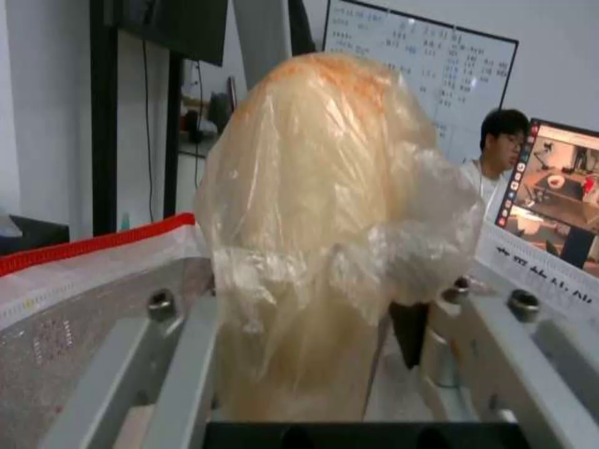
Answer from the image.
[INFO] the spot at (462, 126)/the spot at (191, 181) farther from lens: spot at (462, 126)
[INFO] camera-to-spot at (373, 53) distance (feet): 8.3
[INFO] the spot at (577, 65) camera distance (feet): 8.6
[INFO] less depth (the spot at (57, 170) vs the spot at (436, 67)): spot at (57, 170)
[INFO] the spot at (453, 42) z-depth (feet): 8.3
